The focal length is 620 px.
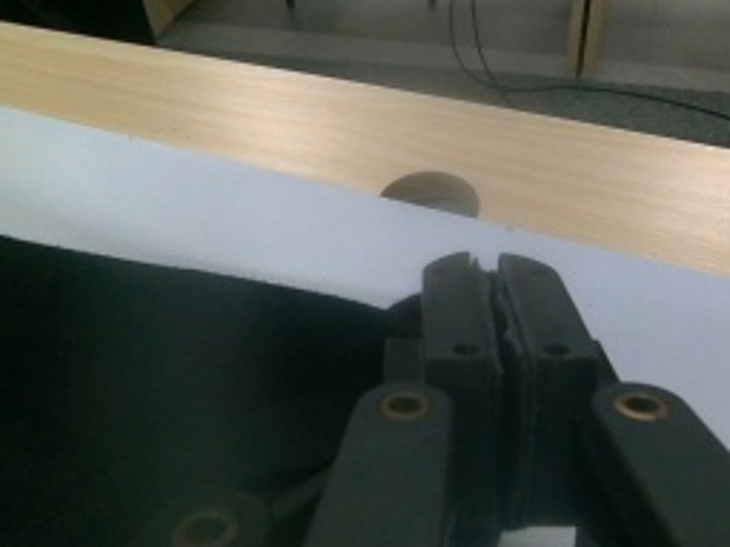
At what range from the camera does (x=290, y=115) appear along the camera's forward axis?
359 millimetres

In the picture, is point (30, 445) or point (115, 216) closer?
point (30, 445)

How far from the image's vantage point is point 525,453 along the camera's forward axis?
8.0 centimetres

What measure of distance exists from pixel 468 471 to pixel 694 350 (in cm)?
15.6

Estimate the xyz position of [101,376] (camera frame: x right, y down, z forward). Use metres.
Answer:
(-0.078, 0.031, 0.194)

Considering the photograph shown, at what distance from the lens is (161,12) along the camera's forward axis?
71.31 inches

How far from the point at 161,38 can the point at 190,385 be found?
181.3 centimetres

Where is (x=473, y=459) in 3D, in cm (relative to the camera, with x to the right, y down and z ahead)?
(1.4, 2.4, 8.0)

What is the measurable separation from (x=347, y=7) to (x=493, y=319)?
5.957ft

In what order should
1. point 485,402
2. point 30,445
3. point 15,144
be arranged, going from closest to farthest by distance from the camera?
point 485,402 < point 30,445 < point 15,144

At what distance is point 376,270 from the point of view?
0.810 feet

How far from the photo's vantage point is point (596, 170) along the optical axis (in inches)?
11.57

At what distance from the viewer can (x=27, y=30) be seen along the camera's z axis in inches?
18.53

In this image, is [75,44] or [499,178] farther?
[75,44]

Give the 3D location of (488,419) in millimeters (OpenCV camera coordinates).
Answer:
(16, 19, 80)

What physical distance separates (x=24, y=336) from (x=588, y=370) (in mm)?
189

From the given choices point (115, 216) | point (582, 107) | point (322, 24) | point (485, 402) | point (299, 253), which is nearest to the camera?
point (485, 402)

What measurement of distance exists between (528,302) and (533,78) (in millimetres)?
1443

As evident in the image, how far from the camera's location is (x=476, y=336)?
83mm

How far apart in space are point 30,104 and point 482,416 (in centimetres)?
41.4

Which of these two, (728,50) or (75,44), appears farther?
(728,50)

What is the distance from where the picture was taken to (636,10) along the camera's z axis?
5.039 feet

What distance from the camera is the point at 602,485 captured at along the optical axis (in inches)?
2.66
